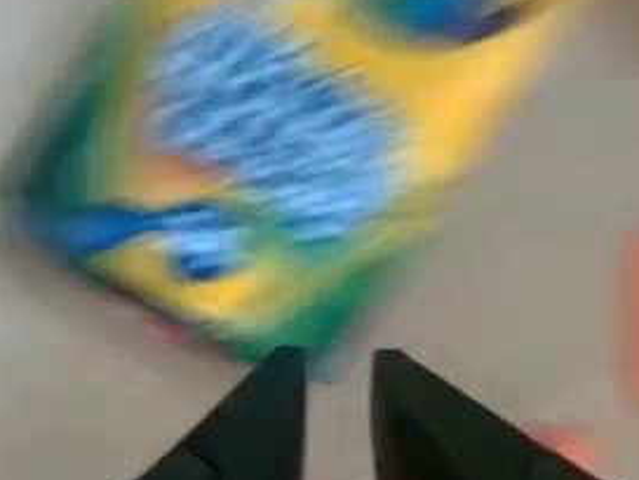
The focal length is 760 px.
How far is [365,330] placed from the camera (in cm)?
18.8

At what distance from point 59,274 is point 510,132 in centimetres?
14.0

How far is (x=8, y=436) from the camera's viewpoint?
5.37 inches

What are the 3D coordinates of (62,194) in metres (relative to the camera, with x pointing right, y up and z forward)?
(-0.049, 0.009, 0.142)

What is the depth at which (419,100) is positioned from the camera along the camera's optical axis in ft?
0.507

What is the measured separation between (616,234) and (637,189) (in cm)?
2.0

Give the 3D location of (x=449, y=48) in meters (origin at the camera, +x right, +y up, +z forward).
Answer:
(0.026, 0.038, 0.155)

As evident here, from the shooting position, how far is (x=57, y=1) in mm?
151

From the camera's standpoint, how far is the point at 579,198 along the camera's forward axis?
0.244 metres

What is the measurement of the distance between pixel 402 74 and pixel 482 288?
0.082 meters

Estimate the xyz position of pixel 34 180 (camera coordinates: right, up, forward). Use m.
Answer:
(-0.055, 0.012, 0.143)

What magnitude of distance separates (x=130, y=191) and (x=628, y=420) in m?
0.180

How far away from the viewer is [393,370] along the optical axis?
0.097 meters

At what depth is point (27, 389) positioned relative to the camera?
13.9cm

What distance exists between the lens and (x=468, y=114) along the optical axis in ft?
0.519

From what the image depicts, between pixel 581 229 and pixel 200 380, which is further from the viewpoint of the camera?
pixel 581 229

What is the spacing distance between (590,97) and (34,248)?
7.32 inches

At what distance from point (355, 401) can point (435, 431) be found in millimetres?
107

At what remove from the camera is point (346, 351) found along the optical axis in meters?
0.184

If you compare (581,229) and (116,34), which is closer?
(116,34)
